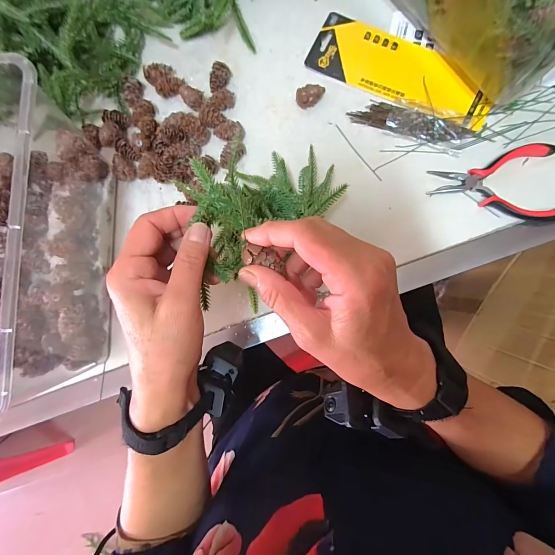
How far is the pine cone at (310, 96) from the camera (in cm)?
35.8
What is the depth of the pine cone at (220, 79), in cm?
37.3
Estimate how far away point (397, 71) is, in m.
0.346
